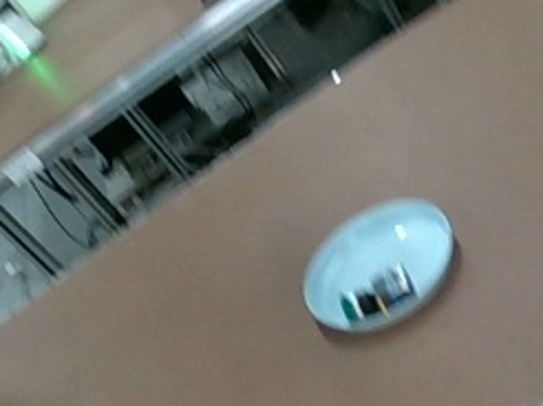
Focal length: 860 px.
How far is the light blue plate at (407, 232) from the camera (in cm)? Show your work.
Physical span ≈ 18.5 cm
Edge pixels: (311, 313), (447, 222)
Span in the image = √((447 - 311)² + (313 - 222)²) = 164 px
Distance = focal length · physical span / span in the image = 860 · 18.5 / 164 = 97.0 cm
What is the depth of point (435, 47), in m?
1.253
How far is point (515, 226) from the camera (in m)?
0.920
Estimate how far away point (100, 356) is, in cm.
116.0
